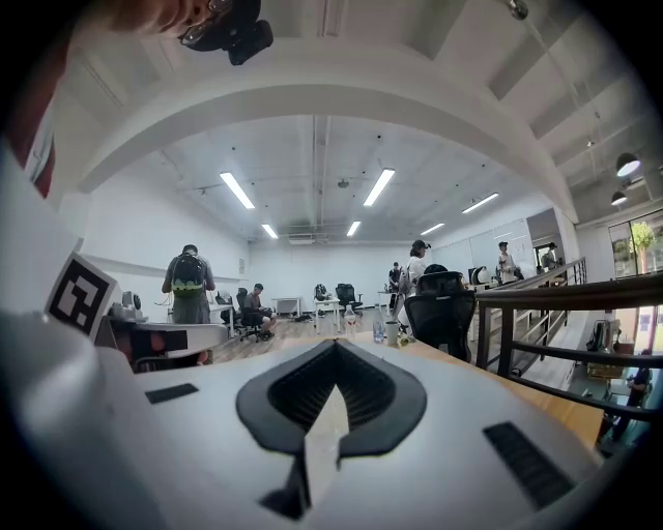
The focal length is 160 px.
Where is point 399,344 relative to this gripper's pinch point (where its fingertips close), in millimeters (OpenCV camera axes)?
(366, 412, 695)

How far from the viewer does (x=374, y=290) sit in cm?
601.4

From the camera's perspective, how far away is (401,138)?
2.343 meters

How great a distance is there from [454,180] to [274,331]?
6.292 m

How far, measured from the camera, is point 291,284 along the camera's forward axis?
584.4cm

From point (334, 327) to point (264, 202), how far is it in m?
3.864

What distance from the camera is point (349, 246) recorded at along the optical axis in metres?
6.153

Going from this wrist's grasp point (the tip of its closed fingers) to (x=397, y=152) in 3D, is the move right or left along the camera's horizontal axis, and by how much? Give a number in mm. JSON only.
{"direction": "right", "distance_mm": 1251}

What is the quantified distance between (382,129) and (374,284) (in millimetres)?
5030

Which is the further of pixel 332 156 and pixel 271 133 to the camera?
pixel 332 156

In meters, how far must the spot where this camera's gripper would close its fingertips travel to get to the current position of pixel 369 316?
5.226

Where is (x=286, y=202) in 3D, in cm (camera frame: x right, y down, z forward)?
(-137.7, -167.2, 408.4)

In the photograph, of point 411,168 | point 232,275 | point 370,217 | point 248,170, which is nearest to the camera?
point 248,170

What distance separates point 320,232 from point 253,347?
4.397 meters

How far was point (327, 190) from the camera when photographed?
3.935 meters

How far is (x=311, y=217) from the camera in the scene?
517.1cm

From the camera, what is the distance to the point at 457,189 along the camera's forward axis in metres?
3.849

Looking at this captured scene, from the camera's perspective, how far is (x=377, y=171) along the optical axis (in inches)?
130.27

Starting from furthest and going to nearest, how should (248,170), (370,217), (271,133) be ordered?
(370,217) → (248,170) → (271,133)

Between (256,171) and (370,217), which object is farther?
(370,217)

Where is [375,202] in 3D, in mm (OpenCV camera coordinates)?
(1222, -1882, 4643)

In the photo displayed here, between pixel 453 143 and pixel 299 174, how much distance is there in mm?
3261

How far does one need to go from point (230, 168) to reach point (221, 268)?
9.515 ft

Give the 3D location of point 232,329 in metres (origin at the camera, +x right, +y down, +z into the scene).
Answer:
(-2.390, 1.548, 3.084)

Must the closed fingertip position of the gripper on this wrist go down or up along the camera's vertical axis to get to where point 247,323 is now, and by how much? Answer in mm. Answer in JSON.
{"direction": "down", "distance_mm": 1241}

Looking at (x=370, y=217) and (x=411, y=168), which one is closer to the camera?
(x=411, y=168)

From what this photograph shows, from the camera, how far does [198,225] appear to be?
3081 mm
